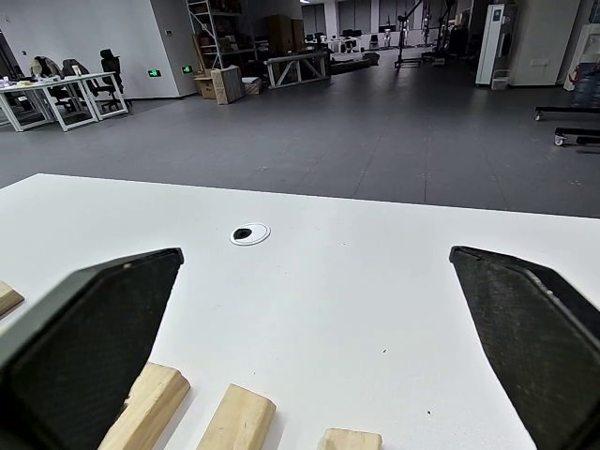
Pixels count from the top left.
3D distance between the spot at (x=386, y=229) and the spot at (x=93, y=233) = 46 cm
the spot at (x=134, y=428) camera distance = 19 cm
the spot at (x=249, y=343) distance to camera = 26 cm
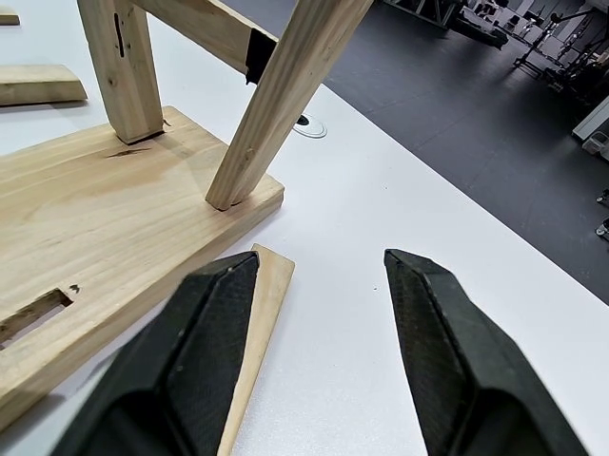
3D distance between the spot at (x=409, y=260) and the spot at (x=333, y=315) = 15 cm
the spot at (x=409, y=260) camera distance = 9 cm
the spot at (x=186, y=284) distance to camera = 7 cm
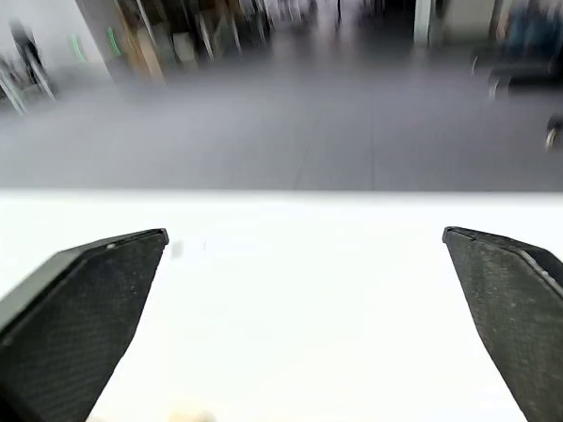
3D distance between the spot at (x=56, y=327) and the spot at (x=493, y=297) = 10 cm
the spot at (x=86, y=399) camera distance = 6 cm
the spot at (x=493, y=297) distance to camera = 7 cm
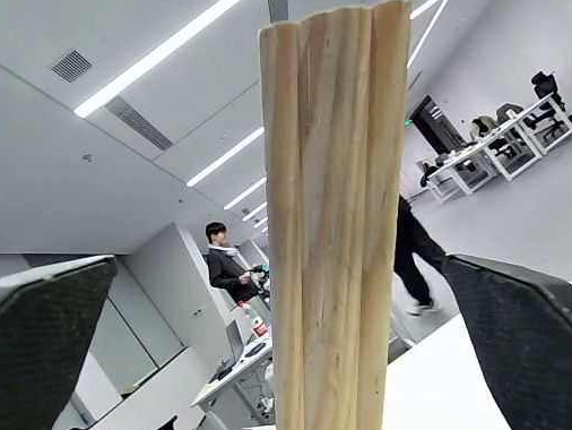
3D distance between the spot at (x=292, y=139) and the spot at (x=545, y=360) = 8 cm
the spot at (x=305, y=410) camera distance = 10 cm
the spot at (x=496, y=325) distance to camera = 8 cm
